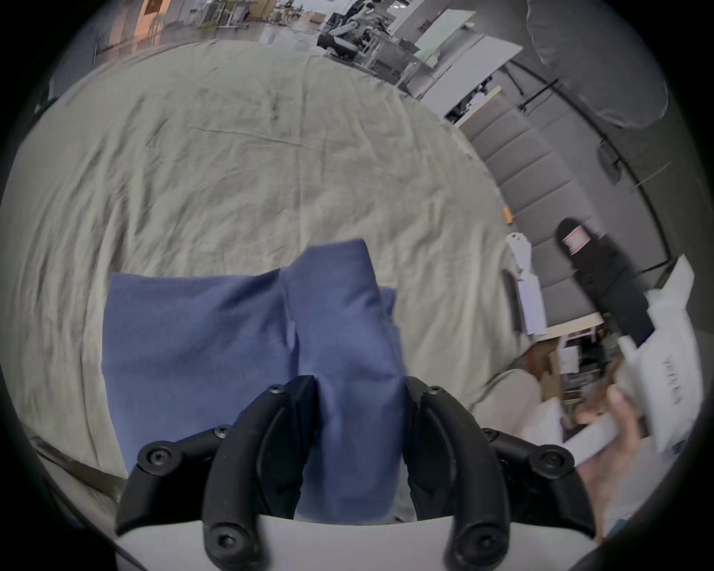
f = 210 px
> Guess how far the surface at x=321, y=104 is from the lens. Measure in centimeters. A rough figure will do. Digits only.
30
> What distance is the surface at x=204, y=415 from the camera at, in centimeters? A rough figure will do. Digits only.
11
> If you measured from the camera, would the surface at x=212, y=335 or the surface at x=505, y=343 be closer?
surface at x=212, y=335
> The surface at x=486, y=299 or the surface at x=275, y=267, which one's closer?
surface at x=275, y=267
> What depth would a depth sensor at the camera report for the surface at x=527, y=353, in centimeters? A rough figure will do. Digits only.
41
> Length of the straight line joining the surface at x=321, y=104 and the surface at x=527, y=353, in centimeters? A rough figure will do. Digits only.
73
> how far between the surface at x=486, y=299 and the surface at x=275, y=267
Measure in centimeters. A rough figure will do. Digits only.
36
